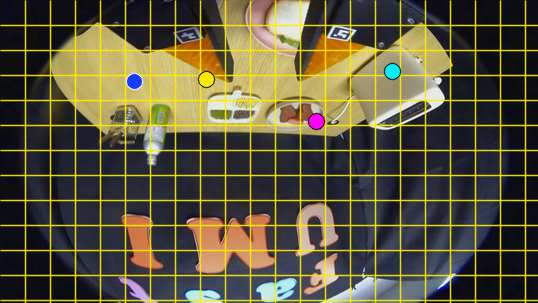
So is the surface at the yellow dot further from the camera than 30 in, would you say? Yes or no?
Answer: no
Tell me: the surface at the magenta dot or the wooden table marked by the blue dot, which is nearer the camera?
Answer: wooden table marked by the blue dot
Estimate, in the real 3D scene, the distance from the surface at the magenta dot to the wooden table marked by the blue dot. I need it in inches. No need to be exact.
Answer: 24
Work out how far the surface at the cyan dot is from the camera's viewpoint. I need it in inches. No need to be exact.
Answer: 10
